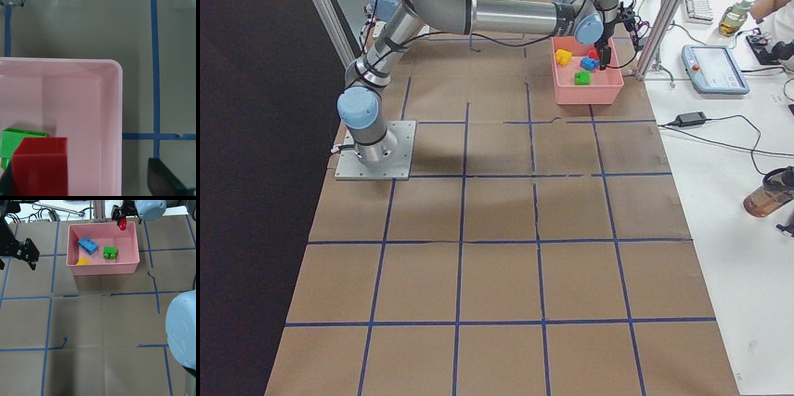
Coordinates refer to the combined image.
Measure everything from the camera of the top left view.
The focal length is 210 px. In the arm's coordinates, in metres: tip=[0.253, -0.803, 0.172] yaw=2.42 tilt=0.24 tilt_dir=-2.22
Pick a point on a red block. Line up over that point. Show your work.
Red block: pixel (40, 167)
Going straight down, the gripper lands at: (78, 139)
Error right in the picture ≈ -0.026 m
Error up in the picture ≈ 0.007 m (measured parallel to the ground, though from here the point appears below the landing spot)
Picture right, in the arm's axes = (cos(yaw), sin(yaw)) = (cos(2.42), sin(2.42)) = (-0.751, 0.661)
Picture up, in the arm's axes = (-sin(yaw), cos(yaw)) = (-0.661, -0.751)
Move = error right · picture right + error up · picture up = -0.026 · (-0.751, 0.661) + 0.007 · (-0.661, -0.751) = (0.015, -0.022) m
Target = tip + move = (0.253, -0.803) + (0.015, -0.022) = (0.268, -0.825) m
Distance to move = √(0.015² + (-0.022)²) = 0.027 m
Lined up to begin with (within 0.02 m)? 0.027 ≥ 0.02, so no
